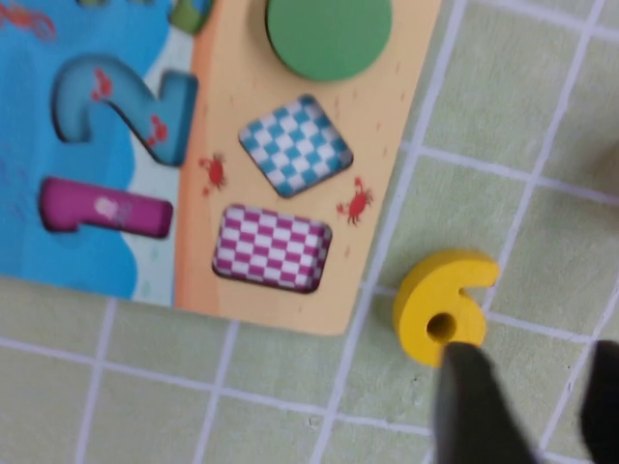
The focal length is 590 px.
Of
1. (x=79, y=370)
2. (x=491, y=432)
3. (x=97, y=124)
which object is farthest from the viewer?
(x=79, y=370)

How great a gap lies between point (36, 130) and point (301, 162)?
0.077m

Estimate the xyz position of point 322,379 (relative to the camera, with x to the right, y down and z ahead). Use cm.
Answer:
(0.4, 4.8, 19.9)

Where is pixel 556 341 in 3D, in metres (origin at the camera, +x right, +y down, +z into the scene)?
(0.083, 0.035, 0.201)

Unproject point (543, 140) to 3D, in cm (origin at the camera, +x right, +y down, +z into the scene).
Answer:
(7.2, -3.0, 18.4)

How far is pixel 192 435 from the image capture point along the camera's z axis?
0.202 meters

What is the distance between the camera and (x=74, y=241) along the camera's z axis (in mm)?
178

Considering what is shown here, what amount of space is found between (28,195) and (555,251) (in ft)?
0.540

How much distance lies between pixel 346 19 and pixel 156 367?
124 millimetres

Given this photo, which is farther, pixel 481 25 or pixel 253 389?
pixel 253 389

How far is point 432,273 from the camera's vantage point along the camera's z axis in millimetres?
180

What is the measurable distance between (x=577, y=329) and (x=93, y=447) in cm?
16.9

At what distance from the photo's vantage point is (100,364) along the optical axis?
19.4 cm

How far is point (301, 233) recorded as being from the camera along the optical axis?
0.185 m

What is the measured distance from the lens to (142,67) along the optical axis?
6.57 inches

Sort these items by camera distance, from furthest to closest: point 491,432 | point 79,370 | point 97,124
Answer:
1. point 79,370
2. point 97,124
3. point 491,432

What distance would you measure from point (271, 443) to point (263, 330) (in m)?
0.042

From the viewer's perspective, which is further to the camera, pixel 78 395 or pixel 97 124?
pixel 78 395

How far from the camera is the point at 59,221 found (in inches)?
6.95

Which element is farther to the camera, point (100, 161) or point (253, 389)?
point (253, 389)

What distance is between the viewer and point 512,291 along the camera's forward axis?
0.642ft

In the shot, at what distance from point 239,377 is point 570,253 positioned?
116mm

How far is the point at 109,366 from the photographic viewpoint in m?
0.194
